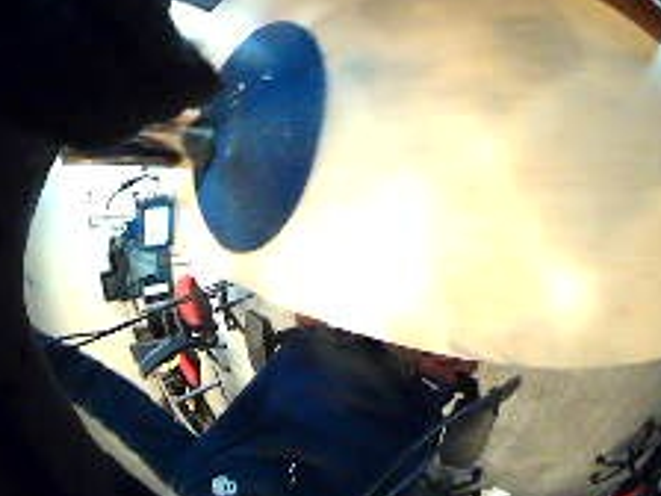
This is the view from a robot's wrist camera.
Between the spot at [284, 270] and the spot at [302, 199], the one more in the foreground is the spot at [302, 199].
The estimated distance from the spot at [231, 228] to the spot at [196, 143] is 16 cm.
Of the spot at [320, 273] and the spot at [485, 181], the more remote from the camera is the spot at [320, 273].
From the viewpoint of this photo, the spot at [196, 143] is 32 cm away.
